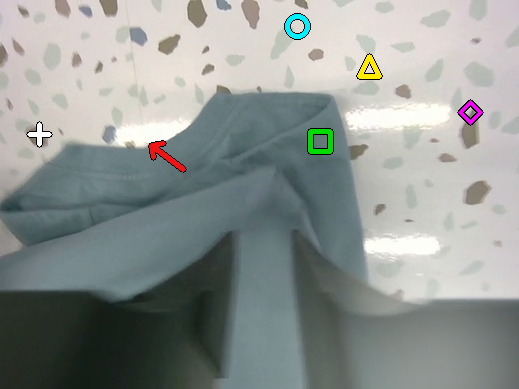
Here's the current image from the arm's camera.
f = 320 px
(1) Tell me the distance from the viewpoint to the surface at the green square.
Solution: around 0.229m
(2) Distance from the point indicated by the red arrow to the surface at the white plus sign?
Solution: around 0.107m
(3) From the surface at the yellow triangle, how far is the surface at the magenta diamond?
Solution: around 0.076m
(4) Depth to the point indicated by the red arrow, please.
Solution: around 0.260m
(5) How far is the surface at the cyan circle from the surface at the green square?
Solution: around 0.082m
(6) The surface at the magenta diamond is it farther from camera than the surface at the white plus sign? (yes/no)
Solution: no
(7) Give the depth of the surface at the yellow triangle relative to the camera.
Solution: around 0.219m
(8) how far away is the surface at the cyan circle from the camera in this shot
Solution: around 0.221m
